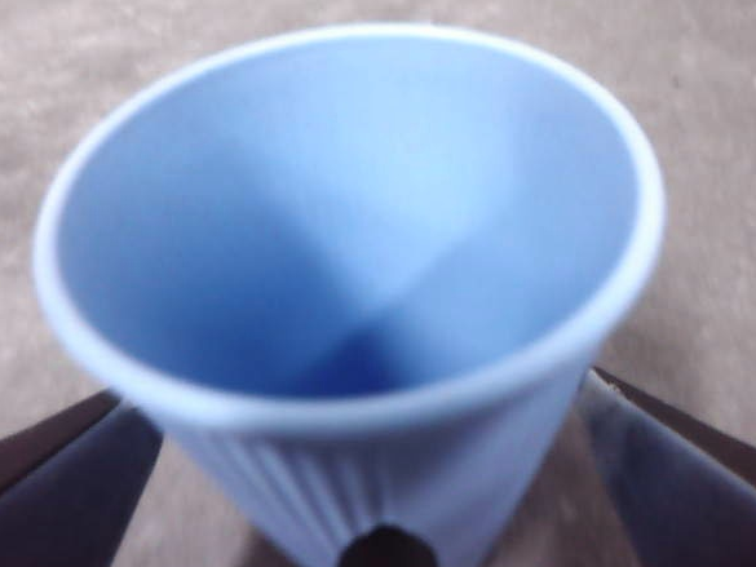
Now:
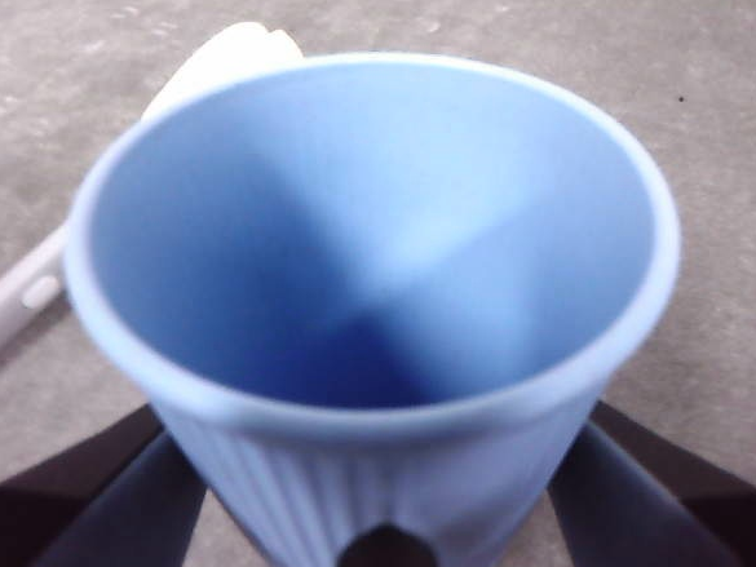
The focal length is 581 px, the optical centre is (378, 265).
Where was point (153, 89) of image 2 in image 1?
[143, 76]
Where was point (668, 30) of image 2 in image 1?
[659, 25]
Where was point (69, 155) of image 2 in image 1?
[53, 132]
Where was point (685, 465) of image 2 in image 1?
on the gripper
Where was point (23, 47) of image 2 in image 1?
[17, 41]
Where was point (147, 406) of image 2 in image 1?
on the gripper
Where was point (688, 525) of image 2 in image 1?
on the gripper
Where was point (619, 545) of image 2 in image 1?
on the gripper
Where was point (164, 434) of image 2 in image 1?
on the gripper
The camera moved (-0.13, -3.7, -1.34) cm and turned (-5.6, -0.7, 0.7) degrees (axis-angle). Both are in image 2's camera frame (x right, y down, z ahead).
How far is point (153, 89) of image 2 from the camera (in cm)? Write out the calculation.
Same point in image 1: (143, 76)
Lens distortion: small
Corrected for the turn = (143, 76) rotated by (5.6, 0.7, -0.7) degrees = (140, 15)
Parallax in y = 15 - 89 = -74 px
Pixels from centre = 15 - 265 = -250 px
Depth = (focal length * move down - pixels from centre * move ahead) / parallax = (581 * (-3.7) - (-250) * (-1.34)) / (-74) = (-2149.7 - 335) / (-74) = -2484.7 / (-74) = 33.6 cm
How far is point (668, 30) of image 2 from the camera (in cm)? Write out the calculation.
Same point in image 1: (659, 25)
Lens distortion: small
Corrected for the turn = (659, 25) rotated by (5.6, 0.7, -0.7) degrees = (678, -50)
Parallax in y = -50 - 30 = -80 px
Pixels from centre = -50 - 265 = -315 px
Depth = (focal length * move down - pixels from centre * move ahead) / parallax = (581 * (-3.7) - (-315) * (-1.34)) / (-80) = (-2149.7 - 422.1) / (-80) = -2571.8 / (-80) = 32.1 cm
